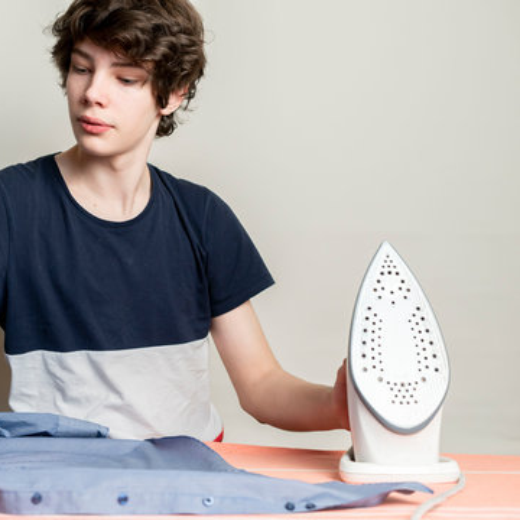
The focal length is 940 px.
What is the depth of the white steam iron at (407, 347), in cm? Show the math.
Opposite edges: (387, 242), (387, 482)
Physical span across the view ≈ 27.8 cm
Span in the image = 482 − 242 = 240 px
Distance = focal length × physical span / span in the image = 940 × 27.8 / 240 = 108.9 cm
